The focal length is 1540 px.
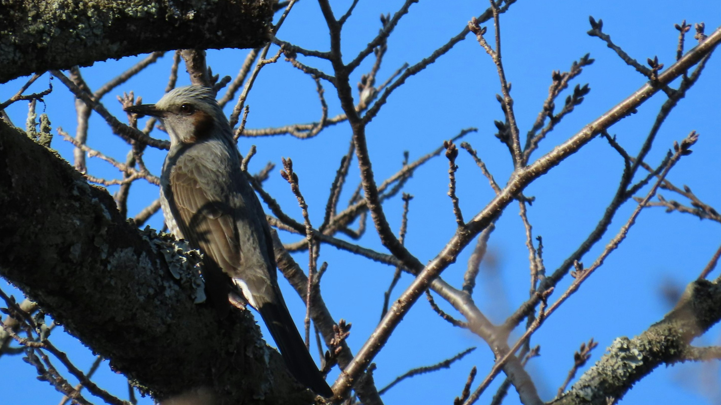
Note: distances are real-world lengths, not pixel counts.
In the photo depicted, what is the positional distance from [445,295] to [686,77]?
356cm

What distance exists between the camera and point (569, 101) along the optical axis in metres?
10.2

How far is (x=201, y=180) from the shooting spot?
11441 mm

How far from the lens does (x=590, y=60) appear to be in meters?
11.2

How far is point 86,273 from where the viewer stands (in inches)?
187

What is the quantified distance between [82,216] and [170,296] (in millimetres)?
523

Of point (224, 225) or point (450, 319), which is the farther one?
point (224, 225)

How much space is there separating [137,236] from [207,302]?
43cm

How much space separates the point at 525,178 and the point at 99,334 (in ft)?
10.0

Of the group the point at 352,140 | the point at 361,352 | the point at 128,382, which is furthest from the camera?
the point at 352,140

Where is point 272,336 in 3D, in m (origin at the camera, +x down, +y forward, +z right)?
(0.82, 9.37, -0.53)

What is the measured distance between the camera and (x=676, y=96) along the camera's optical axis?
7.41m

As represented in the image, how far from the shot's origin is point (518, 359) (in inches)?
336

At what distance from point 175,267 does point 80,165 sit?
7161 mm

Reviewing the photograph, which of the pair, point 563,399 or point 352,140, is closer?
point 563,399

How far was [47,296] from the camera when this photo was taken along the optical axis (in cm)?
474

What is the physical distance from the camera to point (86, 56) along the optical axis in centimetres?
487

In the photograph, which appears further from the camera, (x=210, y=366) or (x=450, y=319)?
(x=450, y=319)

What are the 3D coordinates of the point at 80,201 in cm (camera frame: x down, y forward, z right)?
(0, 479, -87)

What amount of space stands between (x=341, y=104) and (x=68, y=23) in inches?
166

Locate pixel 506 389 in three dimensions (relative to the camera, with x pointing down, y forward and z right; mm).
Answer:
(1225, 10122, 957)

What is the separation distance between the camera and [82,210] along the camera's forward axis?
4.76 meters

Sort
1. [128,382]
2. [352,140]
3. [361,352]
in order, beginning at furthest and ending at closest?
[352,140] → [361,352] → [128,382]
